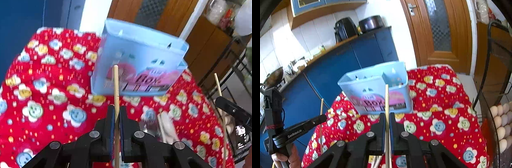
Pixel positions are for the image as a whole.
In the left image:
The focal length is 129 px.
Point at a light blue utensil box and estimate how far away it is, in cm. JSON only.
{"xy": [142, 58], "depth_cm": 20.3}
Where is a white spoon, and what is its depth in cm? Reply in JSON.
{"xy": [166, 126], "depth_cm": 22.7}
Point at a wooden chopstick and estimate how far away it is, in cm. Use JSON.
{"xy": [116, 83], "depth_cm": 12.8}
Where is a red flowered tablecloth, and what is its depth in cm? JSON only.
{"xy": [42, 91], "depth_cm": 22.0}
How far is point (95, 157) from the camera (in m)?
0.066
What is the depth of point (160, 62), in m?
0.213
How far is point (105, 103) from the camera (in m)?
0.233
